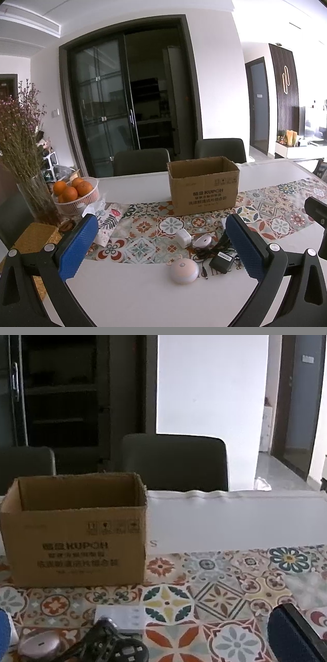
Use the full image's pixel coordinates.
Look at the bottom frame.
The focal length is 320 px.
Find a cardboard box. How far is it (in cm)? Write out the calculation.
Location: (75, 528)
Opposite edges: (0, 532), (146, 528)
Size in the image = √((146 − 0)² + (532 − 528)²) = 146 px
Actual size ≈ 23.2 cm
Distance = focal length × actual size ÷ size in the image = 320 × 23.2 ÷ 146 = 50.8 cm
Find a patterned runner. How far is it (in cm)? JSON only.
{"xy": [242, 590], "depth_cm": 53.3}
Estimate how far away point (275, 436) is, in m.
3.671
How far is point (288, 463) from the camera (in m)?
3.530
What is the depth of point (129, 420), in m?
1.832
